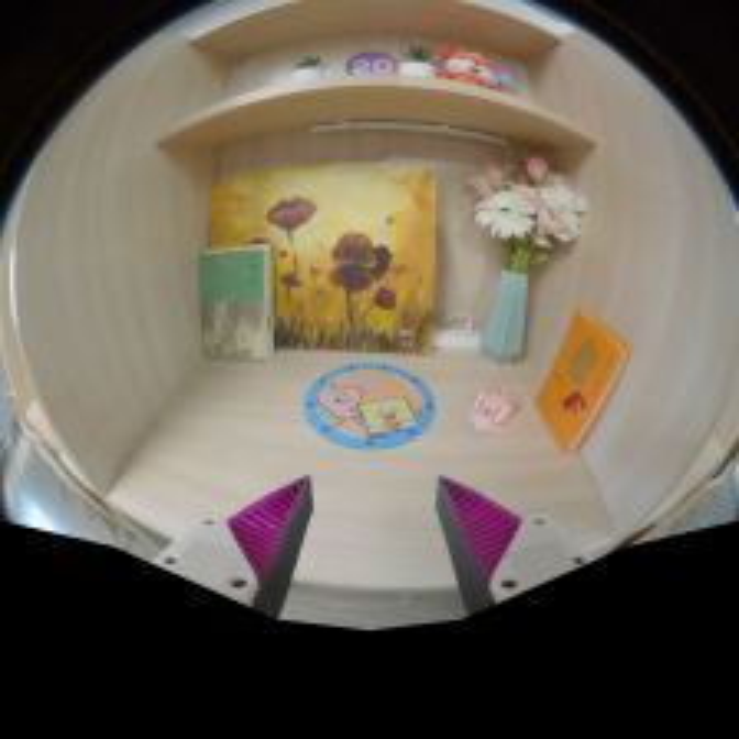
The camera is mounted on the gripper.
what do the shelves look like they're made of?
light wood
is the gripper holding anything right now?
no, nothing
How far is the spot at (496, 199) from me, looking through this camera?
42.1 centimetres
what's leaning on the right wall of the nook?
an orange book
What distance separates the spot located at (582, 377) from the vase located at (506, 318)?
21.2 centimetres
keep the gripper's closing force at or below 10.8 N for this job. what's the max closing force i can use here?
the closing force should stay at or below 10.8 N.
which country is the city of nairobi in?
nairobi is in kenya.
